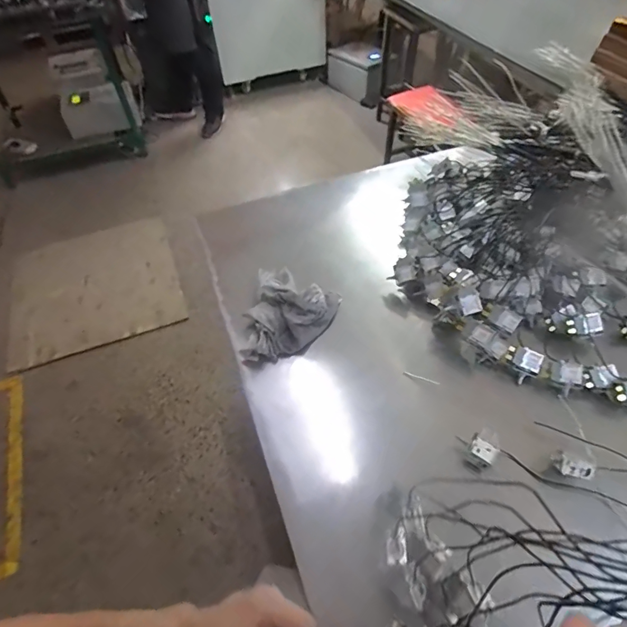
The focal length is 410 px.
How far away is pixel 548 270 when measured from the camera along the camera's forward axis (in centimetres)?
75.9

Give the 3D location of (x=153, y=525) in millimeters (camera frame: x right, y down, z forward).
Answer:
(-495, 660, 1242)

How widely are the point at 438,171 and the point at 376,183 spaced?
0.200 metres

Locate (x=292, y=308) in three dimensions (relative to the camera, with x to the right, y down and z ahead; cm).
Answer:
(-3.7, -0.8, 72.7)

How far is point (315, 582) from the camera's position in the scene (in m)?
0.480

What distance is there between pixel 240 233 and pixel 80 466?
3.084 feet

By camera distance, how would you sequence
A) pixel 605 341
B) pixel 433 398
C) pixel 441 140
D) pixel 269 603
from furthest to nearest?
pixel 441 140 > pixel 605 341 > pixel 433 398 > pixel 269 603

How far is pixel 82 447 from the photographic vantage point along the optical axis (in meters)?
1.372

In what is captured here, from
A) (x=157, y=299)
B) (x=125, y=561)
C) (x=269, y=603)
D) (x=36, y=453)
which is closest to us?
(x=269, y=603)

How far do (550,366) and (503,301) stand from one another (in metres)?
0.129

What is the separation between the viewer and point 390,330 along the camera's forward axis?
28.74 inches

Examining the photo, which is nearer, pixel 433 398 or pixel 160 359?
pixel 433 398

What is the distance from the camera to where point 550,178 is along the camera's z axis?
0.834 m

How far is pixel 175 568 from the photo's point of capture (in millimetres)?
1169

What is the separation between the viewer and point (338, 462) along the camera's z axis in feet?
1.911

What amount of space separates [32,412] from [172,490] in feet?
2.010

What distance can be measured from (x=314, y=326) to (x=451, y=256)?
307mm

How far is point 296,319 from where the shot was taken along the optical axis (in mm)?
714

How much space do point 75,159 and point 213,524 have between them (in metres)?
2.141

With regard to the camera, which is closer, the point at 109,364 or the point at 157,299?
the point at 109,364

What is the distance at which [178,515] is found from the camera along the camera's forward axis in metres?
1.257

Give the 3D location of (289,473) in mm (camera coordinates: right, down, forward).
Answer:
(-34, 225, 569)

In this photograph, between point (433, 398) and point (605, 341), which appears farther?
point (605, 341)
